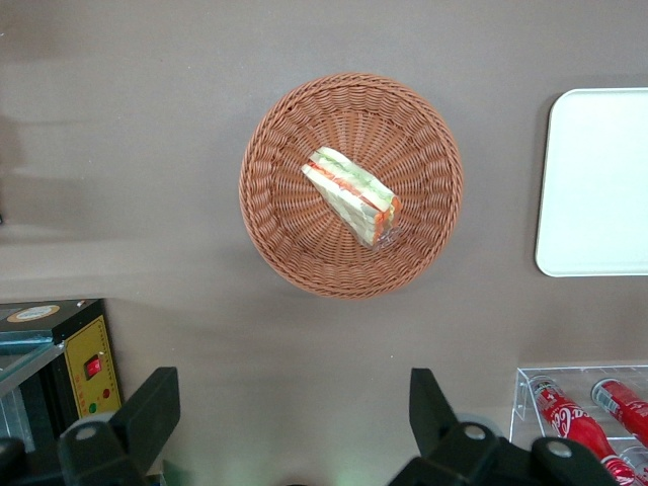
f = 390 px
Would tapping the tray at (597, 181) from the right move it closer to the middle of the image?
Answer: yes
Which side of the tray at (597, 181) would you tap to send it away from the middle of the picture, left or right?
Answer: left
